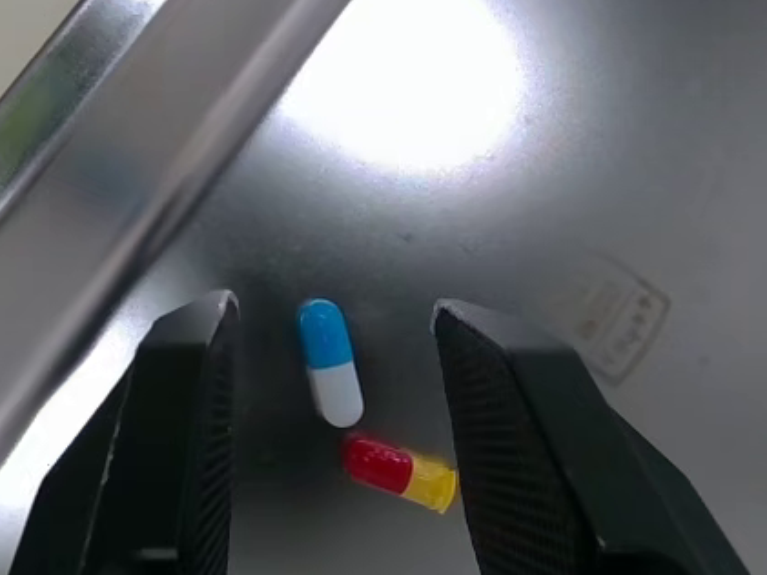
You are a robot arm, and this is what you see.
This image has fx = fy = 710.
<question>What is the longest measurement of the blue-white capsule located at [325, 335], in millimetres?</question>
<answer>Roughly 23 millimeters at its longest.</answer>
<question>How far are the red-yellow capsule located at [418, 479] and the blue-white capsule located at [325, 335] from each other, in millimetres?</question>
<answer>The distance is about 29 millimeters.</answer>
